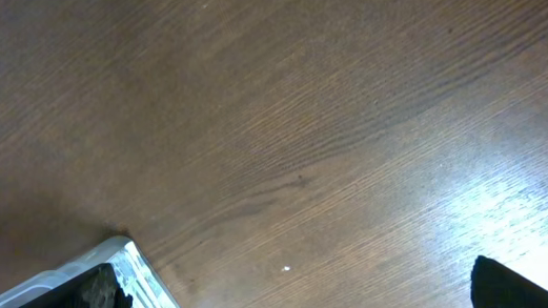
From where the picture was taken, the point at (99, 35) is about 29 cm away.
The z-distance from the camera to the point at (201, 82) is 29 cm.
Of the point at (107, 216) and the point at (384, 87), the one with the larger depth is the point at (107, 216).
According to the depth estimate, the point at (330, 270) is 31 cm from the camera.
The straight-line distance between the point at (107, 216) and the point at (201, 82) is 16 cm.
